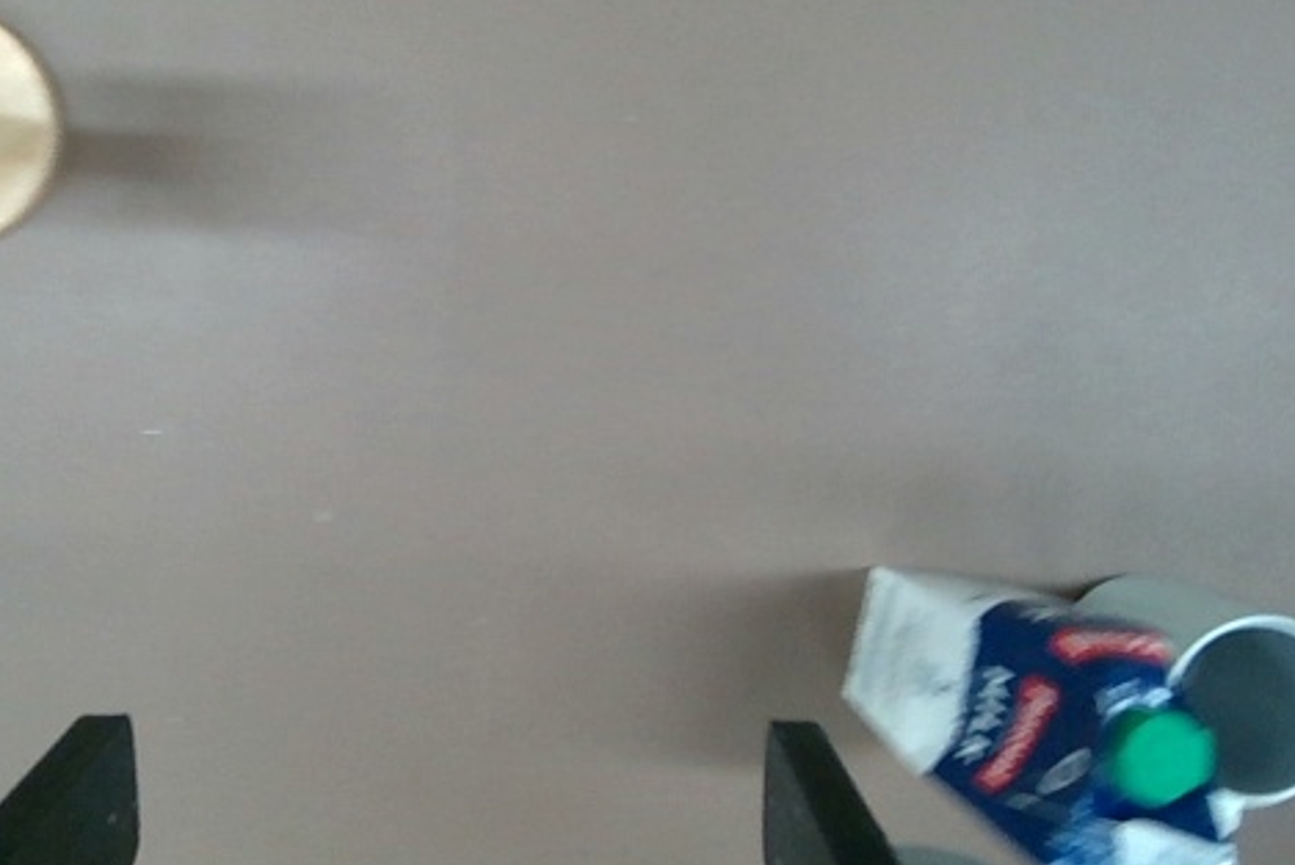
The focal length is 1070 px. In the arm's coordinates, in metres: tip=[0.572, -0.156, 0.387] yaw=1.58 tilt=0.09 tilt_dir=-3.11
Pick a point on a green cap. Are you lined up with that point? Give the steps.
Green cap: at (1155, 747)
Where the gripper would land: (501, 503)
Gap right in the picture ≈ 0.226 m
Gap up in the picture ≈ -0.066 m
Picture right, in the arm's axes = (cos(yaw), sin(yaw)) = (cos(1.58), sin(1.58)) = (-0.009, 1.000)
Picture up, in the arm's axes = (-sin(yaw), cos(yaw)) = (-1.000, -0.009)
Move = gap right * picture right + gap up * picture up = 0.226 * (-0.009, 1.000) + (-0.066) * (-1.000, -0.009) = (0.064, 0.227) m
New position = tip + move = (0.572, -0.156) + (0.064, 0.227) = (0.636, 0.071) m
Distance to move = sqrt(0.064^2 + 0.227^2) = 0.236 m
Lined up (within 0.02 m)? 0.236 >= 0.02, so no
